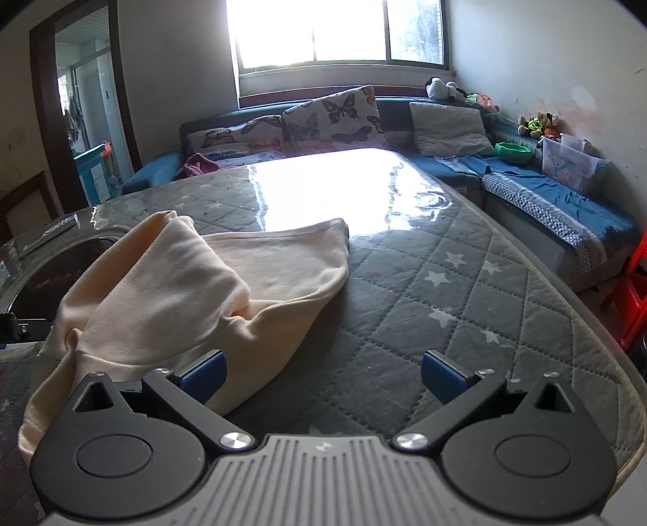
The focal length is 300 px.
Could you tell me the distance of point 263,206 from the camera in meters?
0.40

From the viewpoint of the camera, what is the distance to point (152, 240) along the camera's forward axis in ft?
0.76

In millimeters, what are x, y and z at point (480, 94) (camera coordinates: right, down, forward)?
(1314, -1558, 1913)

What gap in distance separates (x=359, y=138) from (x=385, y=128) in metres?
0.26

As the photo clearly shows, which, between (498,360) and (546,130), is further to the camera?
(546,130)

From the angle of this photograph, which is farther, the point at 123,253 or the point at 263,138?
the point at 263,138

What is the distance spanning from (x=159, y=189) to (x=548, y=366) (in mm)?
688

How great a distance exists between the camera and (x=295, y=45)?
207.6 centimetres

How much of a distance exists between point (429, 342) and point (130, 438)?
185 mm

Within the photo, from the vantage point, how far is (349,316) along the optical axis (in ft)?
0.72

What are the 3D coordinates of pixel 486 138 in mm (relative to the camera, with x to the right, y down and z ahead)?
(1166, -1011, 1746)

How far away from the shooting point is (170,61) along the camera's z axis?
140.2 centimetres

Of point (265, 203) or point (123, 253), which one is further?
point (265, 203)

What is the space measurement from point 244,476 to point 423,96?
2.77 meters

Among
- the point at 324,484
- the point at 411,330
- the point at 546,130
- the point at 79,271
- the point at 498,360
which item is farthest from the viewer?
the point at 546,130

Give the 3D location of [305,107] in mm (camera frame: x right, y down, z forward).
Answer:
(-116, -1068, 1630)

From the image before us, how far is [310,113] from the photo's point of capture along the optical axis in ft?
5.40

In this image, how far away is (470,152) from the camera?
5.597 feet

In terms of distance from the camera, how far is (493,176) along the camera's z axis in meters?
1.37

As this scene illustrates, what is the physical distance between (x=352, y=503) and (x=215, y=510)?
24 millimetres

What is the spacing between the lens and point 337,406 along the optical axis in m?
0.16

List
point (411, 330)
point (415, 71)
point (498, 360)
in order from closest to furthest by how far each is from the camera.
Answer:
point (498, 360)
point (411, 330)
point (415, 71)

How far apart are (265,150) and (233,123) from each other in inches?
12.66
